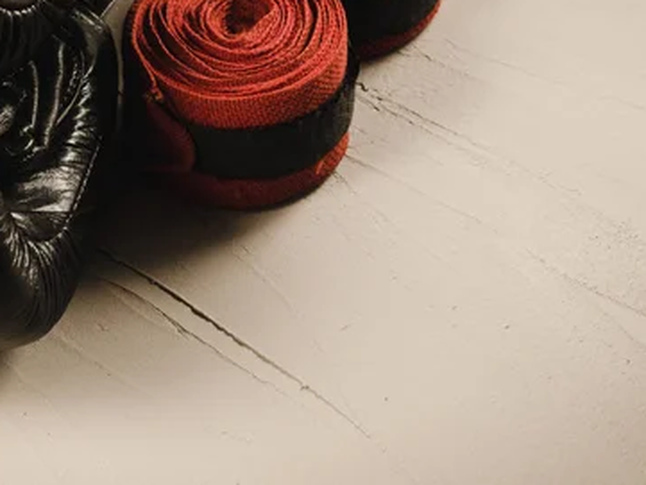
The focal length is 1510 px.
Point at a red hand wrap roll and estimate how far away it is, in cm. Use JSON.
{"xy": [238, 81], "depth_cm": 50.4}
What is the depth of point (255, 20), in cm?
53.7
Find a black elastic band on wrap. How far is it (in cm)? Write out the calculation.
Pixel: (276, 140)
Edges: (195, 169), (351, 113)
Size in the image = √((351 − 195)² + (169 − 113)²) = 166 px
Real size ≈ 5.7 cm
Distance from the camera = focal length × real size / size in the image = 1510 × 5.7 / 166 = 51.8 cm
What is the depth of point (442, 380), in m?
0.496
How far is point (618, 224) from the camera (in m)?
0.526
